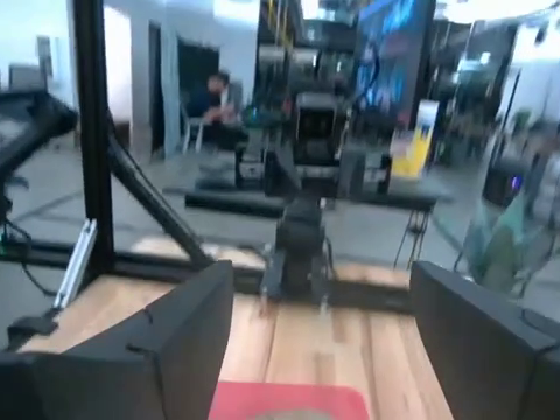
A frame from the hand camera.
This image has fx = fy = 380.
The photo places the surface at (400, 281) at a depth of 77 centimeters.
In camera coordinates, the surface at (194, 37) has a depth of 448 centimeters.
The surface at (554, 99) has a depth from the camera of 421 centimeters.
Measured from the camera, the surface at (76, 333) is 55 centimeters away.
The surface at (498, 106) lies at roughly 438 centimeters from the camera.
